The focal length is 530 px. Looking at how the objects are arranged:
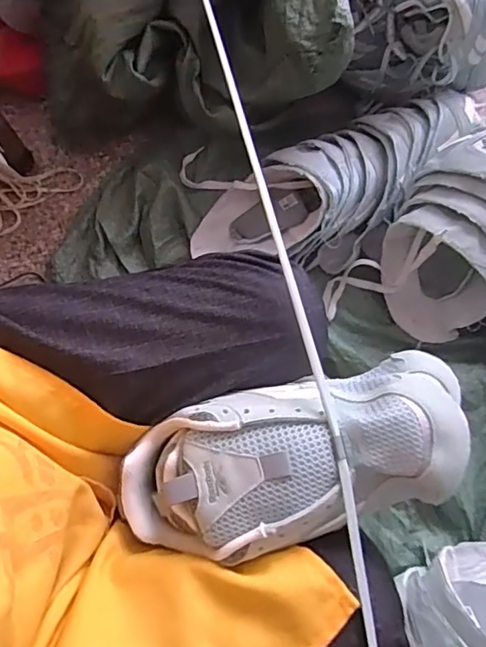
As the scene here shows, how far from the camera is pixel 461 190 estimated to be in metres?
0.68

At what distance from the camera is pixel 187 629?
345 mm

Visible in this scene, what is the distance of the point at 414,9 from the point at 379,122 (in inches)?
6.33

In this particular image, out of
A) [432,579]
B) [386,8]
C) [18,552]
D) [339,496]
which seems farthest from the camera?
[386,8]

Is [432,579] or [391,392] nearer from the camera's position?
[391,392]

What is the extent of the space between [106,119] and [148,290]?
23.01 inches

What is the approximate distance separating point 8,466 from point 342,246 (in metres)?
0.63

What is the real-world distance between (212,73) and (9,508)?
69.1cm

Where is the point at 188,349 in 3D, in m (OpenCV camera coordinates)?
(-0.040, 0.018, 0.390)

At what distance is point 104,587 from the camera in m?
0.36

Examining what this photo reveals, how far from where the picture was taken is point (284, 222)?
802mm

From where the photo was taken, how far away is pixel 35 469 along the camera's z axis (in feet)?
1.18

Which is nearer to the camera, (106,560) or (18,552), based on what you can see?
(18,552)

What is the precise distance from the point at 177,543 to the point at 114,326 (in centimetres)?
15.9

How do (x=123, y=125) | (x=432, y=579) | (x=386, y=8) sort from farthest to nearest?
(x=123, y=125) > (x=386, y=8) > (x=432, y=579)

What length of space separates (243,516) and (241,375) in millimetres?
98

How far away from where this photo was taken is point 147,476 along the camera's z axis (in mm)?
401

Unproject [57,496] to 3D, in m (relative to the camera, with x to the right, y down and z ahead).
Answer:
(-0.122, 0.113, 0.363)

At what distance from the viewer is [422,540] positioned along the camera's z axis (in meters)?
0.75

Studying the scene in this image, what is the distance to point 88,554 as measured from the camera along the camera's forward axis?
38.0 cm

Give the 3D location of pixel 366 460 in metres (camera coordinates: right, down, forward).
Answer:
(0.082, 0.090, 0.363)

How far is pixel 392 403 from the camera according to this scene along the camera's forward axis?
37.0 cm
